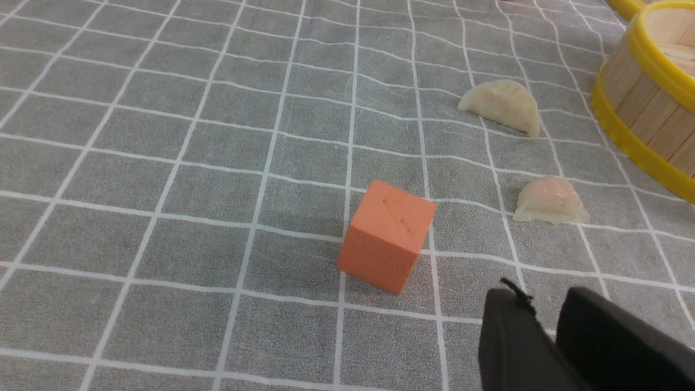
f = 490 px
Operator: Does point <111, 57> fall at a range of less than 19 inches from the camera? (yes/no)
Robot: Yes
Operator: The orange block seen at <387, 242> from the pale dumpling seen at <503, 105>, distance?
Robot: 7.4 inches
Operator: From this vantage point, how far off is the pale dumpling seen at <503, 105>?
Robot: 14.1 inches
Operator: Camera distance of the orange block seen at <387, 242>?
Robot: 8.7 inches
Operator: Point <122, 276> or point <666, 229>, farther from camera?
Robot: Point <666, 229>
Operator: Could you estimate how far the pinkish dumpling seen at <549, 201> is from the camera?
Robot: 12.2 inches
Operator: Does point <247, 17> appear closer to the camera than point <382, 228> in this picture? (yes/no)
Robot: No
